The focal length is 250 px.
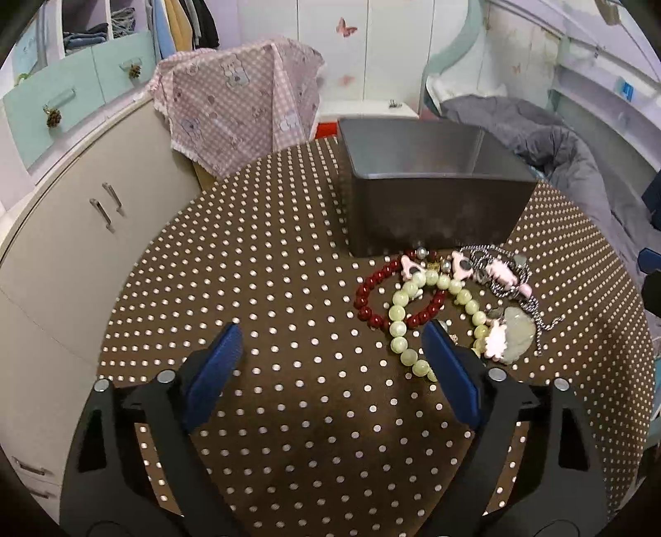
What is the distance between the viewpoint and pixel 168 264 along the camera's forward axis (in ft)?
0.588

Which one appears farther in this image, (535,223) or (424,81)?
(424,81)

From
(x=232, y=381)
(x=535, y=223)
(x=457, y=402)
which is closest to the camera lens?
(x=457, y=402)

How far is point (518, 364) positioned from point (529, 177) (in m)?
0.134

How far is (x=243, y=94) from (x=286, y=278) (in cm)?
83.0

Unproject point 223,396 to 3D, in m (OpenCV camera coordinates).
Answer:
(-0.061, 0.079, 0.118)

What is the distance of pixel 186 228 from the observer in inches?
8.10

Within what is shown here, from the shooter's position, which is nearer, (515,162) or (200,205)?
(515,162)

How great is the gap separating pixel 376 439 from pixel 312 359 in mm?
57

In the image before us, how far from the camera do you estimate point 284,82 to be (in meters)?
0.682

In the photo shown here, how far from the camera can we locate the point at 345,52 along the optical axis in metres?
1.143

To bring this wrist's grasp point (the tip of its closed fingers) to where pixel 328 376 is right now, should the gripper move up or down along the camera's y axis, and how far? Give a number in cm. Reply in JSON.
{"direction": "down", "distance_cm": 3.1}

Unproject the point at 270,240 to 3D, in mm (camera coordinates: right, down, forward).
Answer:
(-47, -12, 193)

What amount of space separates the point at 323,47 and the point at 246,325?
157.8 cm

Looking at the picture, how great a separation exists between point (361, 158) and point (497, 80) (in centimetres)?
183.8

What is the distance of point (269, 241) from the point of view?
0.192m

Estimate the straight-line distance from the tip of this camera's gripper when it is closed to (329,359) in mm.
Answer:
23

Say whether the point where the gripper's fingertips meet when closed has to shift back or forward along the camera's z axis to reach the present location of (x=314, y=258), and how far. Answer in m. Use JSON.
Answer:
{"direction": "forward", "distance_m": 0.050}

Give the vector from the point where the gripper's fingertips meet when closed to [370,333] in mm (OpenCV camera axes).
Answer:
(23, 11, 13)

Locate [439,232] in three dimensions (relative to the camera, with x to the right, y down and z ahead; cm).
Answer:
(7.5, -1.6, 16.7)

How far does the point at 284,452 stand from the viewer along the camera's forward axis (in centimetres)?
9.9

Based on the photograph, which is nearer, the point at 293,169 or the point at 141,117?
the point at 293,169

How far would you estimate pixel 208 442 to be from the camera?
9.9cm

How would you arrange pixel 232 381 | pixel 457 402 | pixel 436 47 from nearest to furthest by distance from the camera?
pixel 457 402 < pixel 232 381 < pixel 436 47

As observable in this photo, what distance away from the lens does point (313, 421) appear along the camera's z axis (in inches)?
4.36

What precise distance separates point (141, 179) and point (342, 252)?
807mm

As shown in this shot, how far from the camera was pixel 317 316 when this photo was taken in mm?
152
